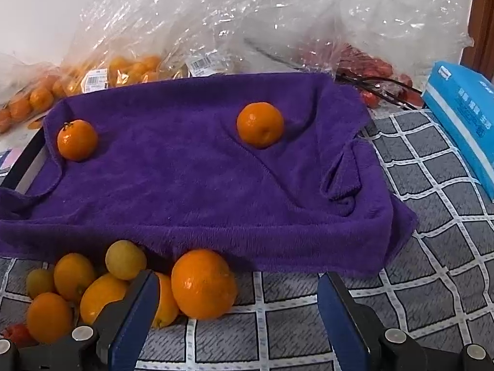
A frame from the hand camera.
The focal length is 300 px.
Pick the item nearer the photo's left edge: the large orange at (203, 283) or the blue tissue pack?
the large orange
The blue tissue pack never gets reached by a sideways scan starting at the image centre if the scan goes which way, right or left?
left
